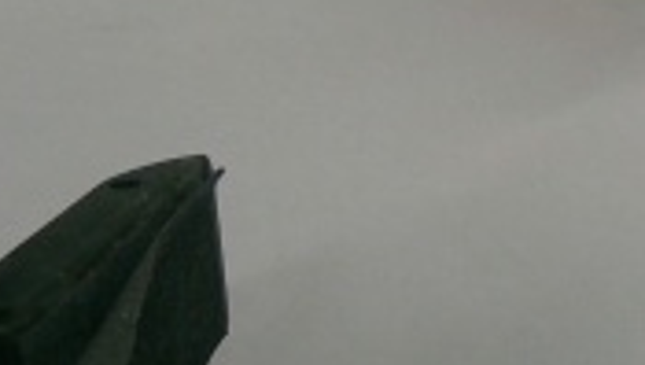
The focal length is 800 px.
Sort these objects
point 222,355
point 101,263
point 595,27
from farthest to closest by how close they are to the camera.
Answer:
point 595,27
point 222,355
point 101,263

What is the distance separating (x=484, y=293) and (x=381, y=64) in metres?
0.066

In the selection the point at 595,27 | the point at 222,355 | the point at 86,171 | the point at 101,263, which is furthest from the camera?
the point at 595,27

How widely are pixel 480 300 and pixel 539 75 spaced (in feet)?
0.214

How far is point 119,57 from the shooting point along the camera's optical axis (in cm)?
19.2

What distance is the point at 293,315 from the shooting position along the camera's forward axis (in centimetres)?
14.4

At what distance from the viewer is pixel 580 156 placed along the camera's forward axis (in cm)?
16.6

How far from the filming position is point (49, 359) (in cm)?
6.8

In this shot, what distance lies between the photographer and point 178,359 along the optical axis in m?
0.086

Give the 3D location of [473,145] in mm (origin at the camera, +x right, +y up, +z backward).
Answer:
(33, 8, -170)

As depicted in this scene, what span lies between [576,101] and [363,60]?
0.167ft

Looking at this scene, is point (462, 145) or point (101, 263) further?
point (462, 145)

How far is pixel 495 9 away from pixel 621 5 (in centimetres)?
3.4

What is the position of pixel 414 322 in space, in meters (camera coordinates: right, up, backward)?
(0.017, -0.025, -0.142)

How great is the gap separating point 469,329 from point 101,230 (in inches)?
3.08

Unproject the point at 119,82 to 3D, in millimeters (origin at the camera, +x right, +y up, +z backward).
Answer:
(-43, 22, -186)

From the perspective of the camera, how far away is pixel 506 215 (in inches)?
6.16

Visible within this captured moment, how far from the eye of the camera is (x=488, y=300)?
5.66 inches

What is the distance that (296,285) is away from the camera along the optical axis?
14.8 centimetres

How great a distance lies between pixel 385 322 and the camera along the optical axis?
142 millimetres

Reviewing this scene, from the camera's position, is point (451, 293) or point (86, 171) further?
point (86, 171)

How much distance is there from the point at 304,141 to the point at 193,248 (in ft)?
0.281

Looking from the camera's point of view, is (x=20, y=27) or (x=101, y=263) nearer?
(x=101, y=263)
